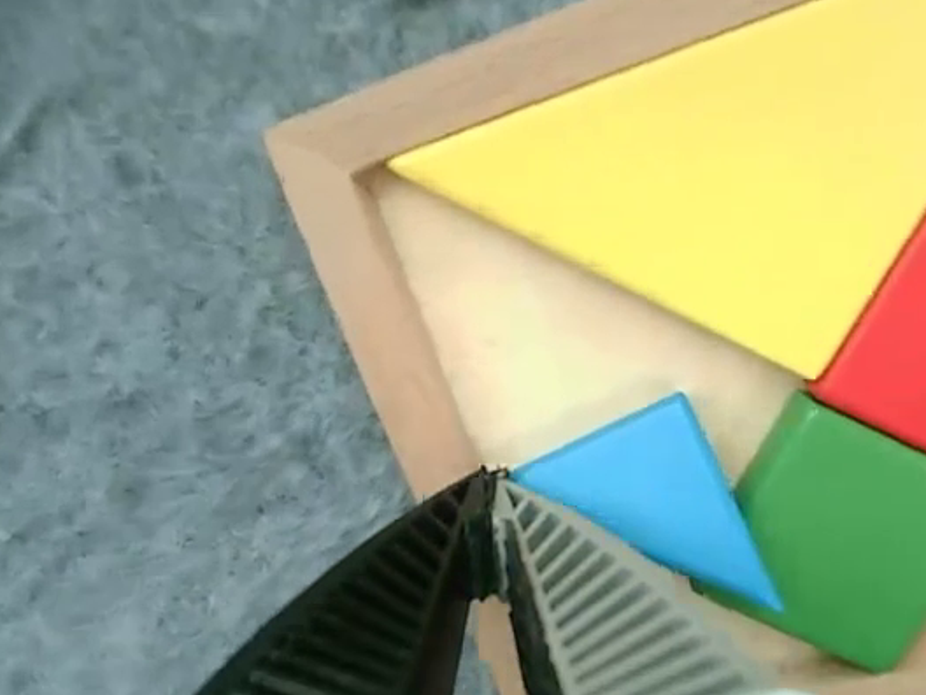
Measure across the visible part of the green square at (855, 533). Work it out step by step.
Physical span ~ 3.5 cm
Opposite edges: (803, 640), (900, 445)
Span in the image = sqrt((900 - 803)**2 + (640 - 445)**2) = 218 px
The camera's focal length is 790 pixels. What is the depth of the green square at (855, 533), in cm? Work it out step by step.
Depth = focal length * physical span / span in the image = 790 * 3.5 / 218 = 12.7 cm
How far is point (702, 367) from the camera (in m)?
0.12
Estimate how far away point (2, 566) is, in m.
0.14
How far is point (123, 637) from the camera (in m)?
0.14
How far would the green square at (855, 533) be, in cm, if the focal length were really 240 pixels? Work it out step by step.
Depth = focal length * physical span / span in the image = 240 * 3.5 / 218 = 3.9 cm
